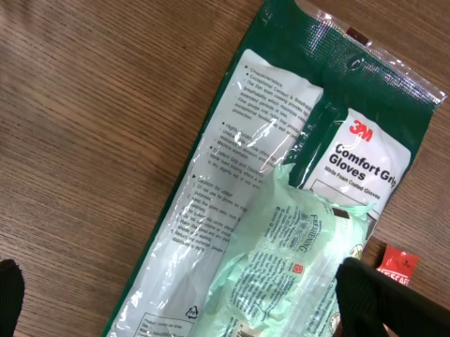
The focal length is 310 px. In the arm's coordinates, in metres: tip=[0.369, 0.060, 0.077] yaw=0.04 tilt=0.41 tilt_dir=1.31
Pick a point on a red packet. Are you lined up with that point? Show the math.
Red packet: at (398, 265)
Going straight down, the gripper lands at: (162, 218)
Error right in the picture ≈ 0.157 m
Error up in the picture ≈ -0.037 m
Picture right, in the arm's axes = (cos(yaw), sin(yaw)) = (cos(0.04), sin(0.04)) = (0.999, 0.040)
Picture up, in the arm's axes = (-sin(yaw), cos(yaw)) = (-0.040, 0.999)
Move = error right * picture right + error up * picture up = 0.157 * (0.999, 0.040) + (-0.037) * (-0.040, 0.999) = (0.158, -0.031) m
Target = tip + move = (0.369, 0.060) + (0.158, -0.031) = (0.527, 0.029) m
Distance to move = sqrt(0.158^2 + (-0.031)^2) = 0.161 m
Lined up (within 0.02 m)? 0.161 >= 0.02, so no
